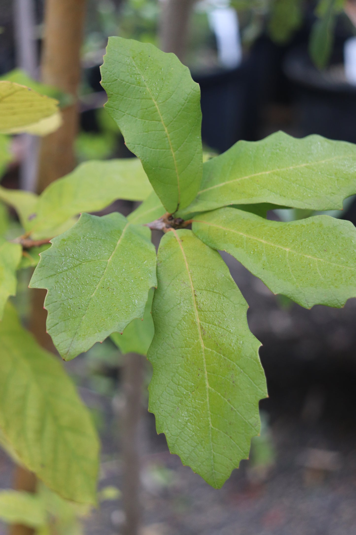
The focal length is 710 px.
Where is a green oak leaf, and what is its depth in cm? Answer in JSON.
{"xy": [203, 360], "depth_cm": 30.1}
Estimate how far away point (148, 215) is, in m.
0.352
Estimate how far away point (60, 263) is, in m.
0.292
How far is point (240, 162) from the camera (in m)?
0.332
